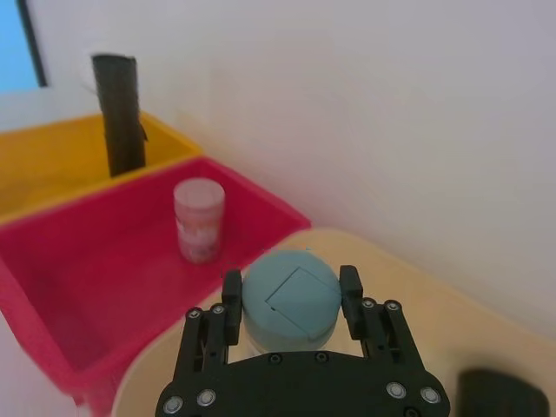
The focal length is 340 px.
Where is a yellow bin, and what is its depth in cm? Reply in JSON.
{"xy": [53, 164], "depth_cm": 45.1}
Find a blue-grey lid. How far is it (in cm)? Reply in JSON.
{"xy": [292, 299], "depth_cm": 16.4}
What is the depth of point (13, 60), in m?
0.817
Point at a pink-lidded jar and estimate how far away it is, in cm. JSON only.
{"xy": [197, 195], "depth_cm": 33.1}
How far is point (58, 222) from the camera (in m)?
0.313
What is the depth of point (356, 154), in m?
0.349
